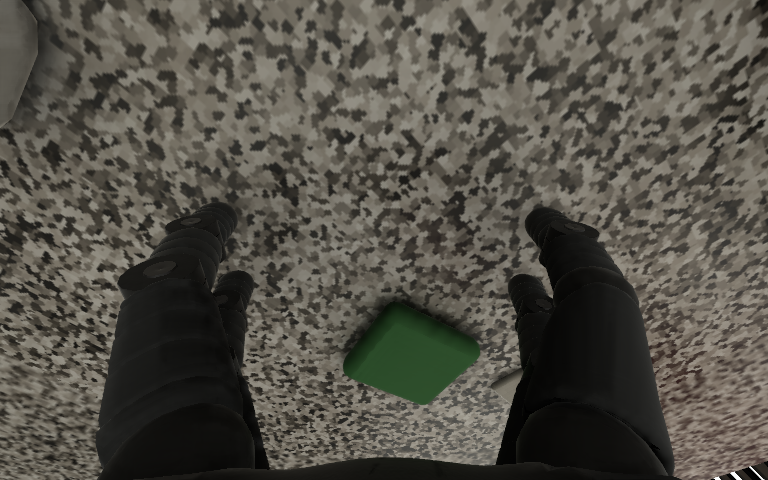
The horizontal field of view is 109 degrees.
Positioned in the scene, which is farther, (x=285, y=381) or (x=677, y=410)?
(x=677, y=410)

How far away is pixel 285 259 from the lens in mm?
165

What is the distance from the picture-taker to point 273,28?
114 mm

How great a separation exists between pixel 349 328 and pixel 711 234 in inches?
8.89

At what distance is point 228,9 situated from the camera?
0.363 ft

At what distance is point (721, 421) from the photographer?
0.248m

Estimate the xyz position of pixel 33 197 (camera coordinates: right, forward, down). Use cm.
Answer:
(-18.5, 14.6, -2.2)

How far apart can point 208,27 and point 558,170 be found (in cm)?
17.2

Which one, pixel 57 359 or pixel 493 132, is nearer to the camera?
pixel 493 132

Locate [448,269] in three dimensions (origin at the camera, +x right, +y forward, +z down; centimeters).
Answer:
(4.0, 17.0, 1.8)

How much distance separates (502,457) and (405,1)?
15.8cm

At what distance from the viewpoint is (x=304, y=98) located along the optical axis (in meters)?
0.126

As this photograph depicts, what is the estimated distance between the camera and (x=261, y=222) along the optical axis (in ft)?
0.504

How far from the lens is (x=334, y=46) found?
11.7cm

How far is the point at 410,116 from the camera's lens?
0.425ft

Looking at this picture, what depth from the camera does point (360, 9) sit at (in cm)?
11.1

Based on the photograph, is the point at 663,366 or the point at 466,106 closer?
the point at 466,106

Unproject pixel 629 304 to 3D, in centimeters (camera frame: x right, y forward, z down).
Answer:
(5.7, 6.4, 1.5)

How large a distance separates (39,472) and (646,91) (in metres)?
0.573

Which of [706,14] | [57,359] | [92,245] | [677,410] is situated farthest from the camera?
[677,410]

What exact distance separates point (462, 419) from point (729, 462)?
0.296 metres

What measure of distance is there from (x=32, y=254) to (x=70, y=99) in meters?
0.103

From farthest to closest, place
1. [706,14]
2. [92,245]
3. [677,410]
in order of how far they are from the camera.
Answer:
[677,410] > [92,245] > [706,14]
